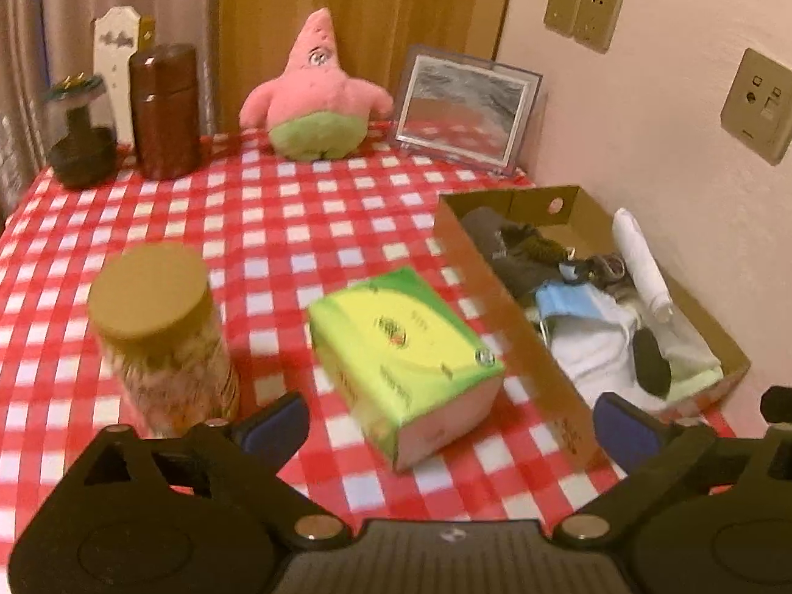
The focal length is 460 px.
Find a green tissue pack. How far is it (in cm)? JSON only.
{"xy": [407, 361], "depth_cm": 30.6}
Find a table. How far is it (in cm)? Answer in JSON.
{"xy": [233, 218], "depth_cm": 53.1}
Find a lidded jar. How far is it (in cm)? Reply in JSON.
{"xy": [160, 334], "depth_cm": 23.5}
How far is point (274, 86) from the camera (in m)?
0.592
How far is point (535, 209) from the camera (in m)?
0.593
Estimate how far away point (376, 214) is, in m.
0.581
